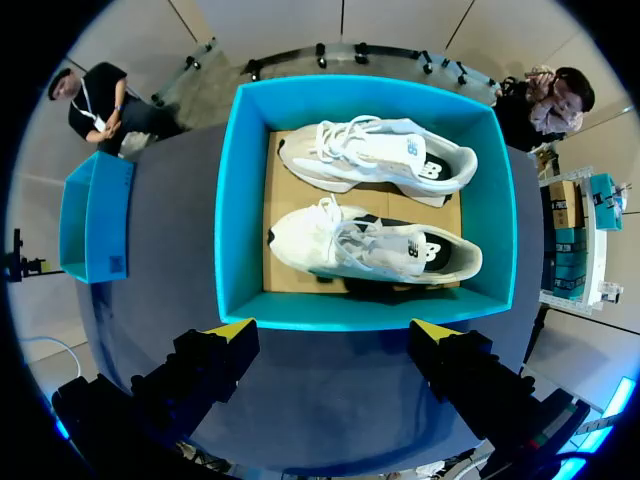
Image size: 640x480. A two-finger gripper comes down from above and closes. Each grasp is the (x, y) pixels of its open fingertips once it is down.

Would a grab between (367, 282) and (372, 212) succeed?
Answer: Yes

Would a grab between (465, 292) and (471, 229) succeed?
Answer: No

